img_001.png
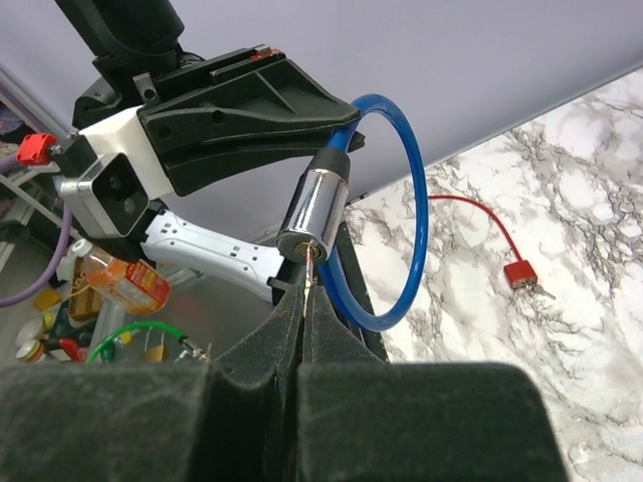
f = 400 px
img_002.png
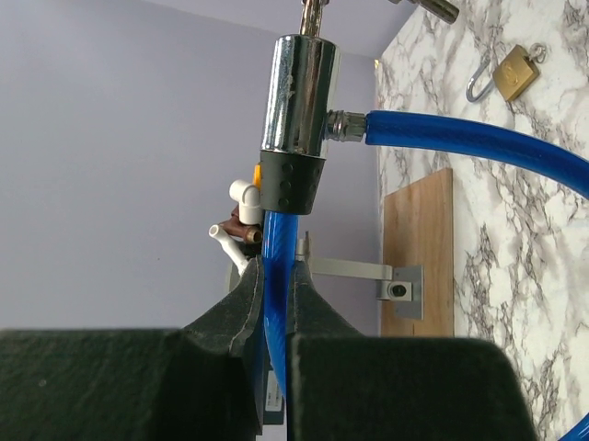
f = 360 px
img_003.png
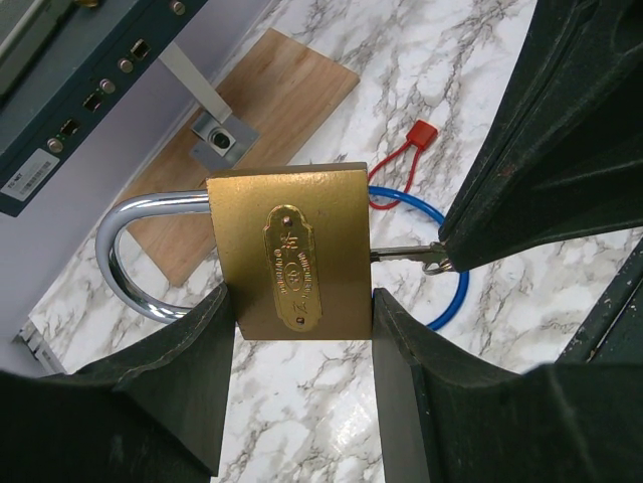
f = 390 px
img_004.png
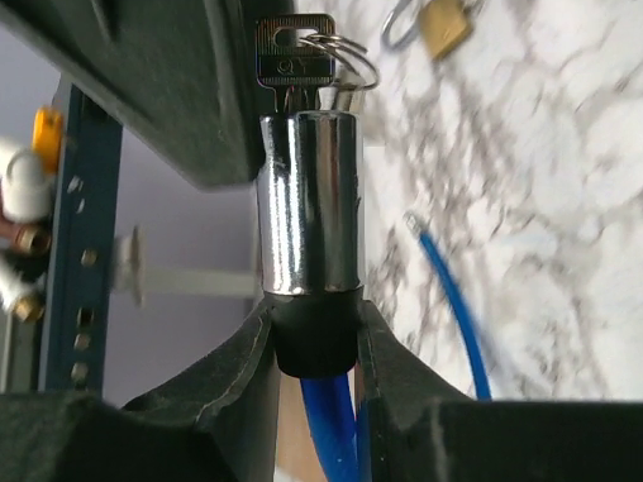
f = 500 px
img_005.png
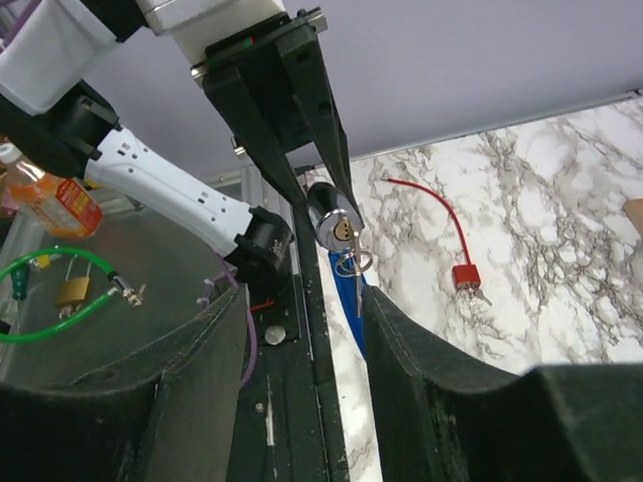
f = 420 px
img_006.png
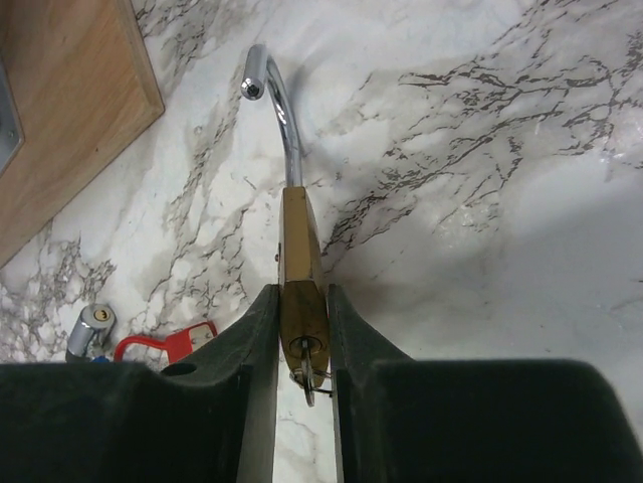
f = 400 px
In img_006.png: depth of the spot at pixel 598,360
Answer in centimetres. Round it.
approximately 13 cm
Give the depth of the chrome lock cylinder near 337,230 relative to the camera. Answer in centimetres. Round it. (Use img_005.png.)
approximately 22 cm
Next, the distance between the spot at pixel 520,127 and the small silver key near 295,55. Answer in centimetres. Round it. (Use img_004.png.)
approximately 38 cm
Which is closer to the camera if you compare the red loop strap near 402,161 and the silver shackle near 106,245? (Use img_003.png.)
the silver shackle
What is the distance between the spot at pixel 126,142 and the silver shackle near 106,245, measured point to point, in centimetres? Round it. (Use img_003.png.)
approximately 65 cm
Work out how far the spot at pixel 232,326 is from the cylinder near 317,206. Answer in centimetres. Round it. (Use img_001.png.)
approximately 59 cm
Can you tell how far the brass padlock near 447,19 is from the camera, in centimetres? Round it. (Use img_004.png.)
approximately 51 cm
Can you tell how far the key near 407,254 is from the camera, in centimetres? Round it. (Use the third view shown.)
approximately 14 cm
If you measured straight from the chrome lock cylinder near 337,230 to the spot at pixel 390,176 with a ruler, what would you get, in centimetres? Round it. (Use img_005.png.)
approximately 56 cm
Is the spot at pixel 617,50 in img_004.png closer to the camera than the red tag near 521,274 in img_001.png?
yes
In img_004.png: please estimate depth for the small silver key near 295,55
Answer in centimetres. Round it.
approximately 11 cm
